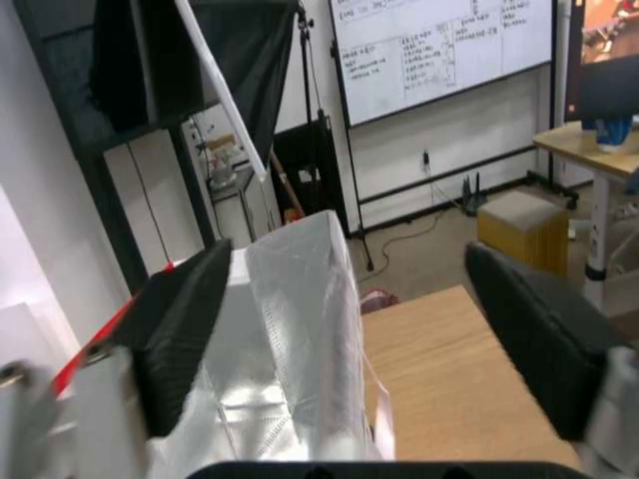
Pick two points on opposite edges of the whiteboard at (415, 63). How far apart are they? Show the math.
Real size ≈ 148.4 cm
Endpoints: (340, 63), (546, 63)
Apparent size = 546 - 340 = 206 px
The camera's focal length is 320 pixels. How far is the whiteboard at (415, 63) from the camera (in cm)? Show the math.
Distance from the camera = focal length × real size / apparent size = 320 × 148.4 / 206 = 230.5 cm
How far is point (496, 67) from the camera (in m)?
2.287
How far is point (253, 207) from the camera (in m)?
1.986
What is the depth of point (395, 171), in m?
2.764
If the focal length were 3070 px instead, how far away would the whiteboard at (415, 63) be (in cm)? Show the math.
Distance from the camera = focal length × real size / apparent size = 3070 × 148.4 / 206 = 2211.6 cm
